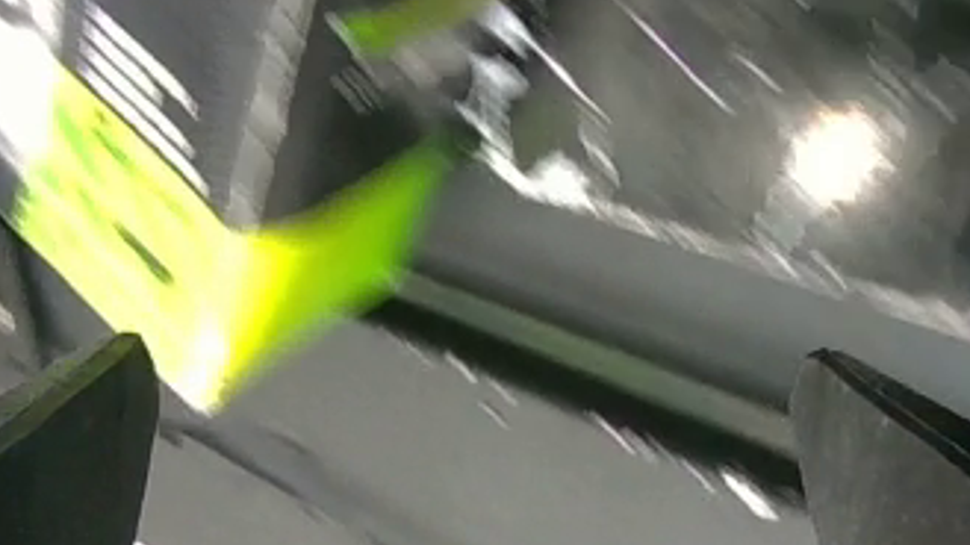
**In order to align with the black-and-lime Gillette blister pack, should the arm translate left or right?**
left

